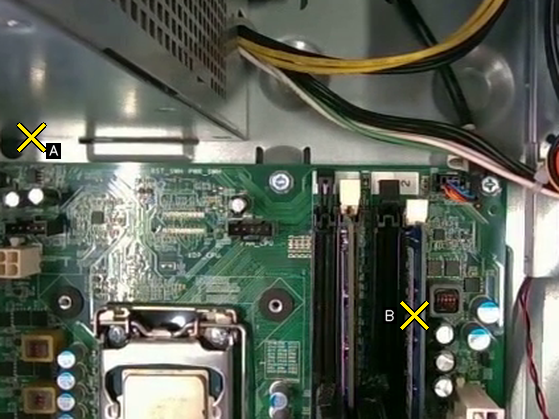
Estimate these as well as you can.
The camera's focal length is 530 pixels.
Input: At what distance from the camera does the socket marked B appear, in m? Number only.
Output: 0.160
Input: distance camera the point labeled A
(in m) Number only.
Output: 0.193
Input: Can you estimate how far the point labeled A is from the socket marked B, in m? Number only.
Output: 0.146
